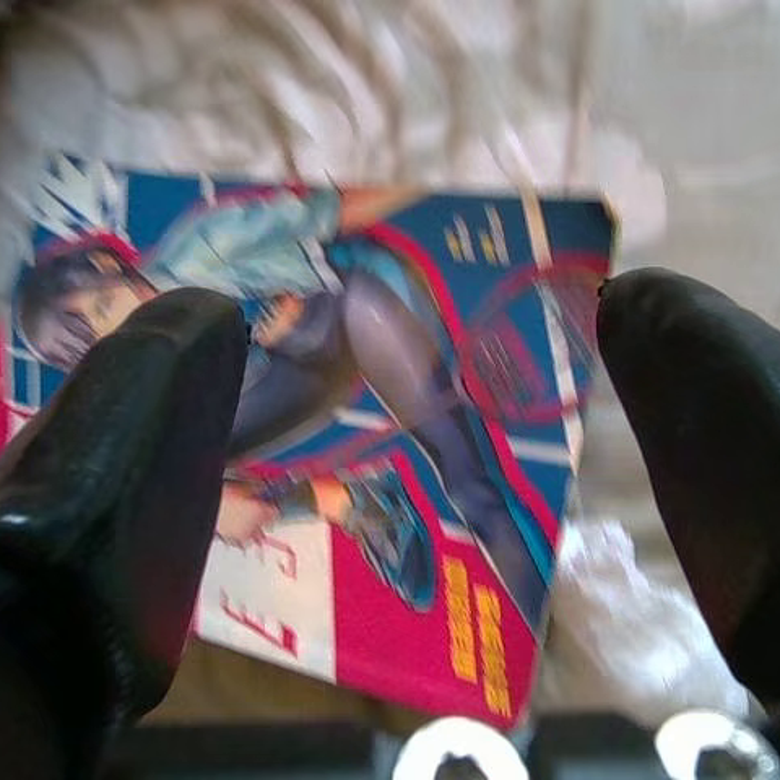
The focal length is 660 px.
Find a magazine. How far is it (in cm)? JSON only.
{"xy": [407, 439], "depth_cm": 18.1}
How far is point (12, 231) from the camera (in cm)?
23.5
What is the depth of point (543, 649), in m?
0.161
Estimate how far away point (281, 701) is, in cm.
18.5
